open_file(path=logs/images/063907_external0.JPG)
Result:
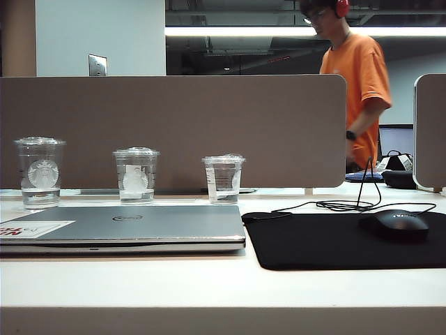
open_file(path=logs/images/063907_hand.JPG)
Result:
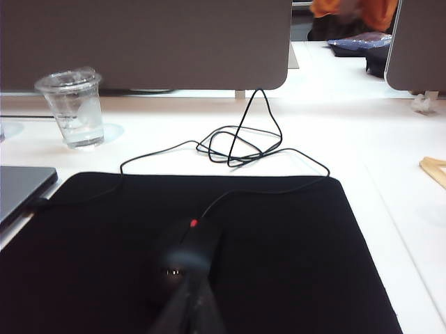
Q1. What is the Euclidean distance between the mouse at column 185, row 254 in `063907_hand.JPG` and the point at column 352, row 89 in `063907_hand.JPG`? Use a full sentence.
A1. The 3D distance between the mouse at column 185, row 254 in `063907_hand.JPG` and the point at column 352, row 89 in `063907_hand.JPG` comes to 62.9 cm.

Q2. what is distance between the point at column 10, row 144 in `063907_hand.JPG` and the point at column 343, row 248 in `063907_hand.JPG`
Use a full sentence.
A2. From the point at column 10, row 144 in `063907_hand.JPG` to the point at column 343, row 248 in `063907_hand.JPG` it is 54.8 cm.

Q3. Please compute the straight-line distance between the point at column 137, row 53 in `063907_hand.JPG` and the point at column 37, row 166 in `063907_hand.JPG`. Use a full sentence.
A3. As the crow flies, the point at column 137, row 53 in `063907_hand.JPG` to the point at column 37, row 166 in `063907_hand.JPG` is 33.6 cm.

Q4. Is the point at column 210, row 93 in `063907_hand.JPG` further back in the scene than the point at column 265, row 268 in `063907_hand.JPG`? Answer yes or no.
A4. Yes.

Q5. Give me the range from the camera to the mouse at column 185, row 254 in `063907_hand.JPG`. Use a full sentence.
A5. The range from the camera to the mouse at column 185, row 254 in `063907_hand.JPG` is 26.8 cm.

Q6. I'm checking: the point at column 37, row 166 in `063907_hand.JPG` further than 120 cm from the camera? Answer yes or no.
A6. No.

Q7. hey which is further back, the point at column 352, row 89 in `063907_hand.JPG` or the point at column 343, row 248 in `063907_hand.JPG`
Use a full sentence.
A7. Looking at the point at column 352, row 89 in `063907_hand.JPG` and the point at column 343, row 248 in `063907_hand.JPG`, the one further back is the point at column 352, row 89 in `063907_hand.JPG`.

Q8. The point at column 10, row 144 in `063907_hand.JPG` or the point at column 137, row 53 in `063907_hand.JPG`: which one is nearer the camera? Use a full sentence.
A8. Measured from the camera, the closer of the point at column 10, row 144 in `063907_hand.JPG` and the point at column 137, row 53 in `063907_hand.JPG` is the point at column 10, row 144 in `063907_hand.JPG`.

